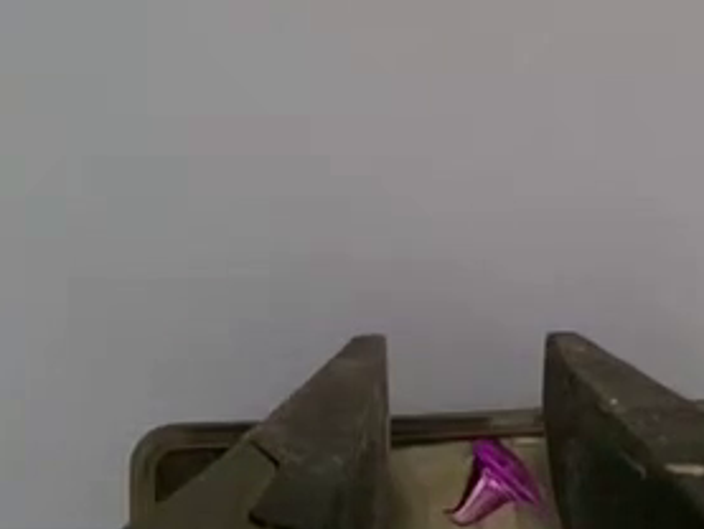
### Let me know the depth of the spot at pixel column 301, row 171.
20.7 cm.

### Find the depth of the spot at pixel column 555, row 520.
20.7 cm.

### Estimate, in the real 3D scene, the distance from the spot at pixel column 301, row 171 to the spot at pixel column 377, row 209.
2.1 cm.

### does the camera sit more than 10 cm from the spot at pixel column 662, row 95
Yes.

### is the spot at pixel column 250, row 95 further away than 30 cm from cam
No.

